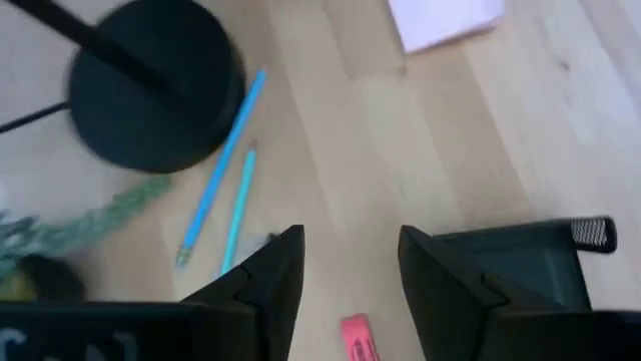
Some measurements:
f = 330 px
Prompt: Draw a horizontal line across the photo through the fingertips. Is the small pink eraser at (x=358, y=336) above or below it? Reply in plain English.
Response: The small pink eraser at (x=358, y=336) appears below the fingertips in the photo.

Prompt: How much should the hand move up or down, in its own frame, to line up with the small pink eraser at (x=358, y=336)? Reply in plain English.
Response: The up/down move of the end effector in its own frame that lines it up with the small pink eraser at (x=358, y=336) is 13.1 cm down.

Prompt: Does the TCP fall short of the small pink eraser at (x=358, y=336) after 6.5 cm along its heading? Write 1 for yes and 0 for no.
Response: 1

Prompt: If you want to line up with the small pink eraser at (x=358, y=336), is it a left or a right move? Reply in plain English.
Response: To reach the small pink eraser at (x=358, y=336), the hand has to go right.

